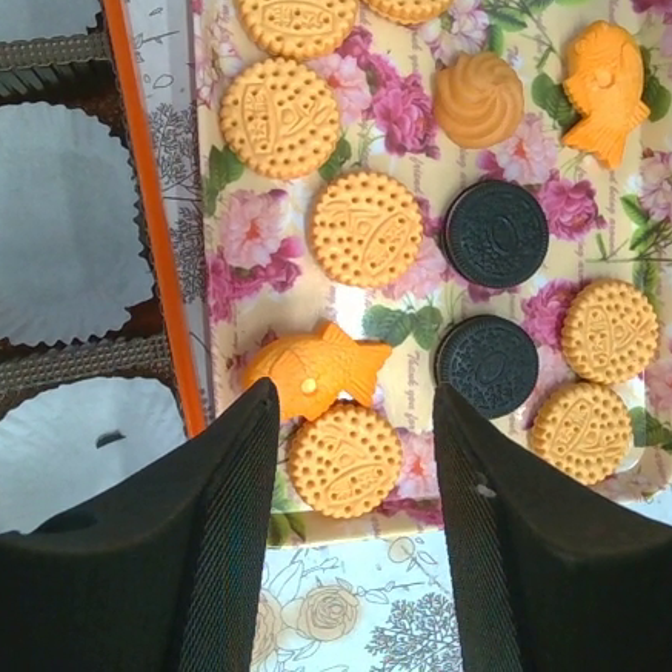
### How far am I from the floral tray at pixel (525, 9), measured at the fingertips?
Roughly 8.8 inches.

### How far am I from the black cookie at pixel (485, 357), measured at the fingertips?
Roughly 5.7 inches.

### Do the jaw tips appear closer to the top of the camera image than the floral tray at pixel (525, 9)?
No.

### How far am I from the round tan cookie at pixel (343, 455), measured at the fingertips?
Roughly 5.4 inches.

